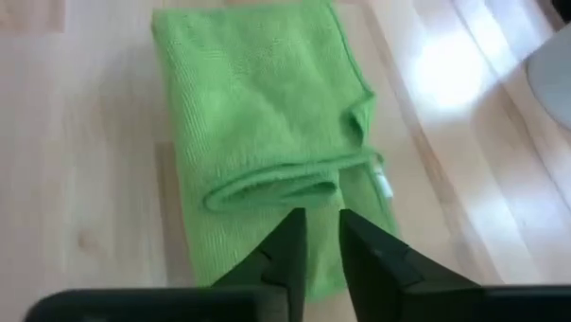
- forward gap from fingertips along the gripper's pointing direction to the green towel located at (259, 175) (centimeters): 4
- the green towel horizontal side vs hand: left
